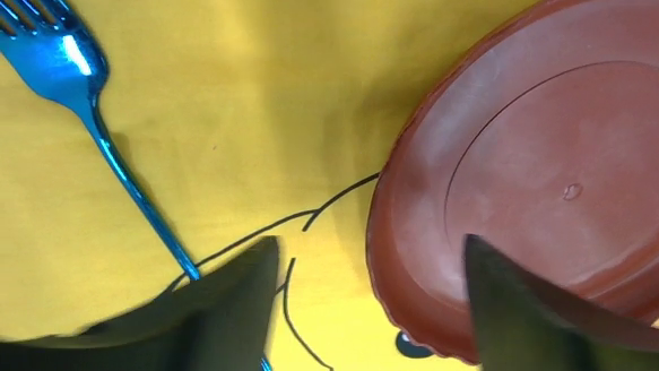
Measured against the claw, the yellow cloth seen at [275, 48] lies left.
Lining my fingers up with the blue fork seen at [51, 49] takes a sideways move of 0.086 metres left.
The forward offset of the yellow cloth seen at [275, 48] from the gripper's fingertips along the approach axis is 0.033 metres.
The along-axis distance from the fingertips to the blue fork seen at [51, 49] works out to 0.023 metres.
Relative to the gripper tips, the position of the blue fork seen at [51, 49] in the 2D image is higher.
